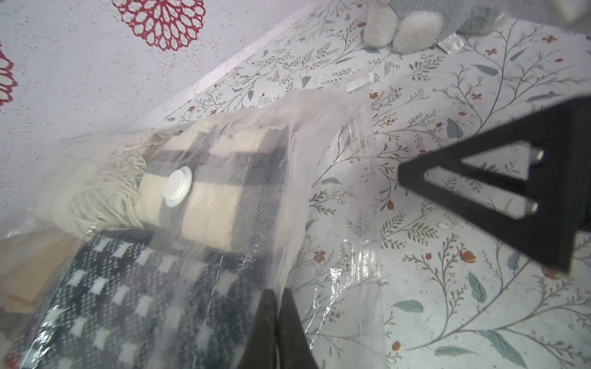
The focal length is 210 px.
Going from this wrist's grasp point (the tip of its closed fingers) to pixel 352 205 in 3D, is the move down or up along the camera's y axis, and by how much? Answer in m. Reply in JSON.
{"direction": "up", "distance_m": 0.024}

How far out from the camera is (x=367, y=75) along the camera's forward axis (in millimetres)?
345

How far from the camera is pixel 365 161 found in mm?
275

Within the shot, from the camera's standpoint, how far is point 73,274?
24.6 cm

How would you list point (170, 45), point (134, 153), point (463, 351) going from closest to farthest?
1. point (463, 351)
2. point (134, 153)
3. point (170, 45)

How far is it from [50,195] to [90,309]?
0.833 ft

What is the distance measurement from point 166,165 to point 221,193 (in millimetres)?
114

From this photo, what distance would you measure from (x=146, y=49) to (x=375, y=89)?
460mm

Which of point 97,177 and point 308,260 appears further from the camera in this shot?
point 97,177

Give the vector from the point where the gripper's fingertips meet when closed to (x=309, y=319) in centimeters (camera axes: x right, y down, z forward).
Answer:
(2.8, 8.2, 11.8)

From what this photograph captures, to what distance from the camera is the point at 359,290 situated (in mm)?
211

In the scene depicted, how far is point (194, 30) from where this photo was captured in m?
0.455

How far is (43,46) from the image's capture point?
0.357 metres

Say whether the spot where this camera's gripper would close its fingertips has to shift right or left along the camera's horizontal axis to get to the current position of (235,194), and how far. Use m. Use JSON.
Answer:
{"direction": "left", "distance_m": 0.047}

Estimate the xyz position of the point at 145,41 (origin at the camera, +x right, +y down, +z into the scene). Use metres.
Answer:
(-0.281, -0.271, 0.424)

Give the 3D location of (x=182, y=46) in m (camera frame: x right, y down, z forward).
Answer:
(-0.222, -0.285, 0.459)

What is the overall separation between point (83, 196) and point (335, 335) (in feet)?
1.275

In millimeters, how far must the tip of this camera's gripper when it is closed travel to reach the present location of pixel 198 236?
145

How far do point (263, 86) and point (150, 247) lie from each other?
0.337 m

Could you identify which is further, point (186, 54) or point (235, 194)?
point (186, 54)

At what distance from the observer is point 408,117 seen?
0.932 feet

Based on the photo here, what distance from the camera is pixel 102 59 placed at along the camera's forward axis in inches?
15.99

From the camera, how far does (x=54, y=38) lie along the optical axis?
358mm

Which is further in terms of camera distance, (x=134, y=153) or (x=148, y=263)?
(x=134, y=153)

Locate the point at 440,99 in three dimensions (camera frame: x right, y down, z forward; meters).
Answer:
(0.216, -0.106, 0.280)

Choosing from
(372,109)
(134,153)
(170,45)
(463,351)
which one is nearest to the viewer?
(463,351)

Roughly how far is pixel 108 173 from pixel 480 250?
487 millimetres
